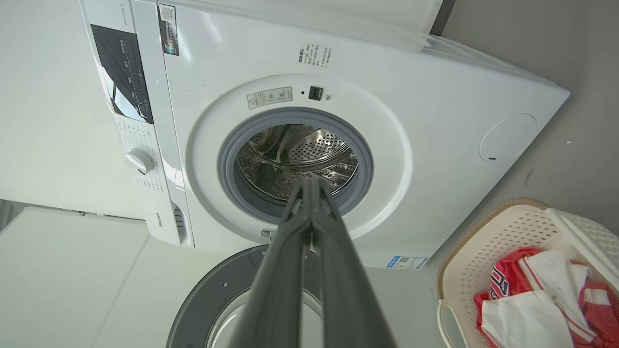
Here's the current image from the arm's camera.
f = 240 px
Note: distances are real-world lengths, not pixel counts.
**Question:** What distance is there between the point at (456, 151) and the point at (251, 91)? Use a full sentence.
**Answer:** The distance from the point at (456, 151) to the point at (251, 91) is 417 millimetres.

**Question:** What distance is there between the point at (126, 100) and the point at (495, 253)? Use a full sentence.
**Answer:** The distance from the point at (126, 100) to the point at (495, 253) is 771 millimetres.

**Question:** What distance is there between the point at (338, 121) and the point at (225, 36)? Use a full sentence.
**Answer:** The distance from the point at (338, 121) to the point at (225, 36) is 233 millimetres.

